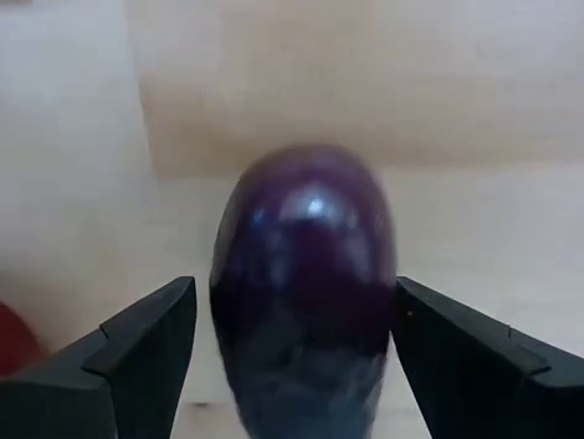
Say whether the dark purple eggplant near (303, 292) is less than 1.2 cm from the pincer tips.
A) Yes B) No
B
